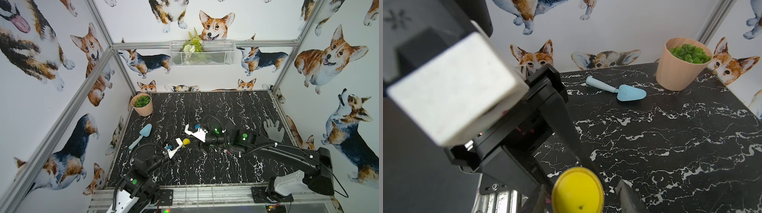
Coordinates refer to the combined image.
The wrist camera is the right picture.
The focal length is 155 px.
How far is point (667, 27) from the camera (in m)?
0.57
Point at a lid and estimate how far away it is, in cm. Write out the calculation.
Pixel: (577, 198)
Edges: (551, 199), (604, 199)
Apparent size = 604 − 551 = 53 px
Physical size ≈ 2.9 cm
Depth = focal length × physical size ÷ apparent size = 155 × 2.9 ÷ 53 = 8.5 cm
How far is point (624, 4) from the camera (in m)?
0.49
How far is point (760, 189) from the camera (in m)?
0.35
